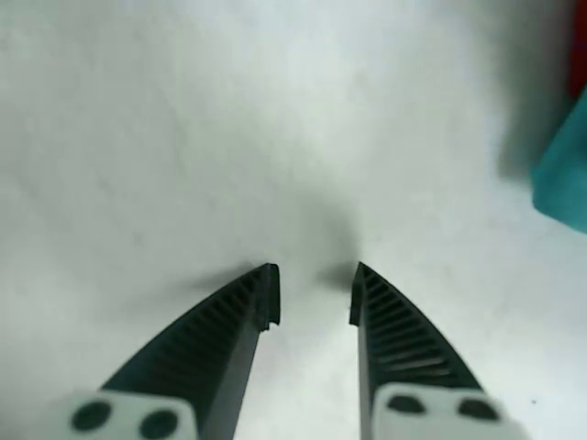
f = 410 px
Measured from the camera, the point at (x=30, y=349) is 11.6 cm away.
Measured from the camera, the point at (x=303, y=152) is 11.4 cm away.
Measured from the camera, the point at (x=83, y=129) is 10.7 cm away.
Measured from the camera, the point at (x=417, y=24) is 11.0 cm away.
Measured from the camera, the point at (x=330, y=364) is 12.7 cm away.
